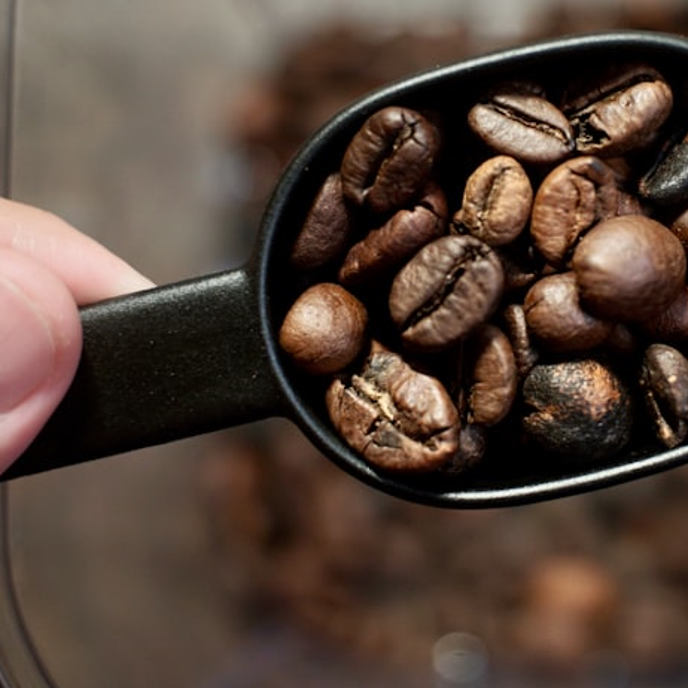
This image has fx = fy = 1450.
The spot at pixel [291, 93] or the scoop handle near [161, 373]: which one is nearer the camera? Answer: the scoop handle near [161, 373]
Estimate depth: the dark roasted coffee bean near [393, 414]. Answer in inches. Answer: 5.0in
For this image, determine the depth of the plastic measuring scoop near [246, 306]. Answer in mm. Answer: 130mm
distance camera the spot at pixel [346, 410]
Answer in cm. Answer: 12.8cm
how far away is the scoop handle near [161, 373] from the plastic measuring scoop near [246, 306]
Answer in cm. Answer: 1.0cm
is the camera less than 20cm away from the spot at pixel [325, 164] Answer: yes
